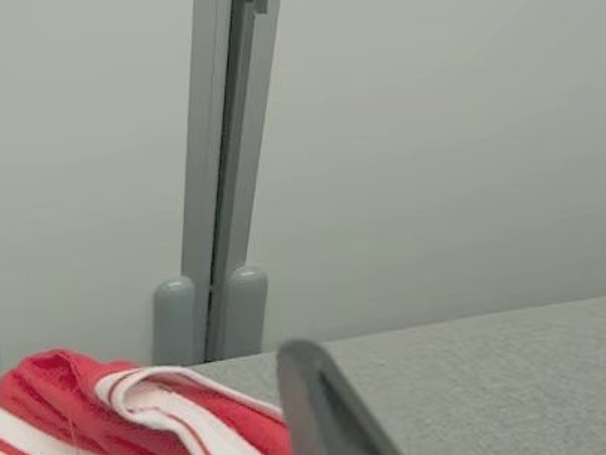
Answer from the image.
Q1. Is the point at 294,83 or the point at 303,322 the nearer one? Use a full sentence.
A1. Of the point at 294,83 and the point at 303,322, the camera is closer to the point at 294,83.

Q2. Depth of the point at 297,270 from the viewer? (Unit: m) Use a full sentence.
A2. The camera sees the point at 297,270 at a depth of 0.696 m.

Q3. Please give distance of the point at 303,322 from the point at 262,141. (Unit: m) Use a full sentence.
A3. The estimated distance from the point at 262,141 to the point at 303,322 is 0.202 m.

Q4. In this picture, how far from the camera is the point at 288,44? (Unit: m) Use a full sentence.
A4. The distance from the camera to the point at 288,44 is 0.583 m.

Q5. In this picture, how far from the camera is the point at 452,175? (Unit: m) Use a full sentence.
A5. The point at 452,175 has a depth from the camera of 0.707 m.

